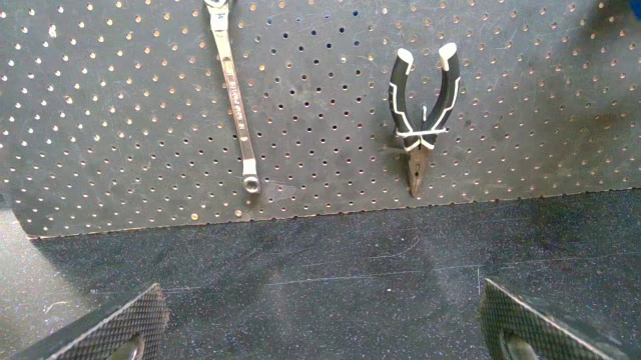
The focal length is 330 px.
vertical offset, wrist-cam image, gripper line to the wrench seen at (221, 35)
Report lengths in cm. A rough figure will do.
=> up: 6
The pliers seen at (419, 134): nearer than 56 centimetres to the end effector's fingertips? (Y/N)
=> Y
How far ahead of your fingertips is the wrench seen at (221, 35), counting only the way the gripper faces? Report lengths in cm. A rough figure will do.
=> 24
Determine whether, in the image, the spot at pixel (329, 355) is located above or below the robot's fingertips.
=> below
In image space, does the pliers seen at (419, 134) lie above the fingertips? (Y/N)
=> Y
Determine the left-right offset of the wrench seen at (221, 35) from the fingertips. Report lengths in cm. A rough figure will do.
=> left: 10
